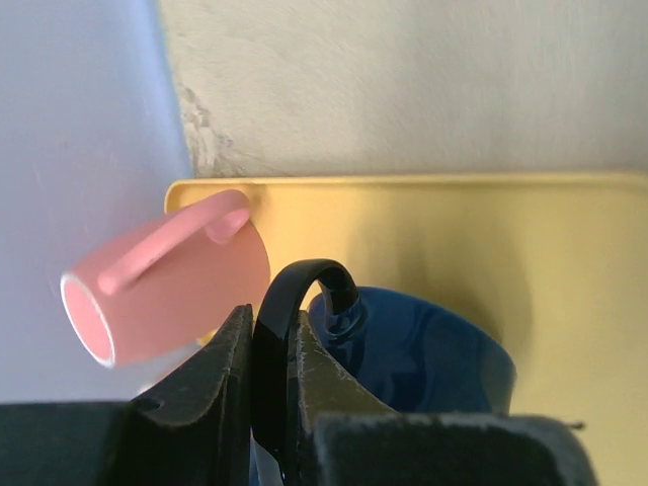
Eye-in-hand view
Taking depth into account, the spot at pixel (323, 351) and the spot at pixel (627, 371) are 5.4 inches apart.
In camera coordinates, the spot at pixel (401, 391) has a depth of 5.5 inches.
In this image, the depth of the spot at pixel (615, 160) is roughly 6.2 inches.
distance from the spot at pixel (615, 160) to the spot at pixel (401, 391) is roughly 4.3 inches
